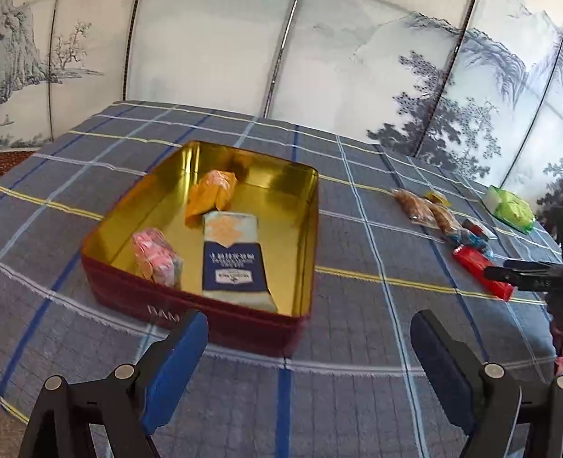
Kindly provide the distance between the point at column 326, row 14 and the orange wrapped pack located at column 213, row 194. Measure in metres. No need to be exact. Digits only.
0.68

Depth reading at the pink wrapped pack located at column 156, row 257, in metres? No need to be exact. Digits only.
0.21

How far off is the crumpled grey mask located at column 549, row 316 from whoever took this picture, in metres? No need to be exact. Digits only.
No crumpled grey mask in view

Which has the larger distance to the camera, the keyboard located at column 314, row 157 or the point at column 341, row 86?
No keyboard visible

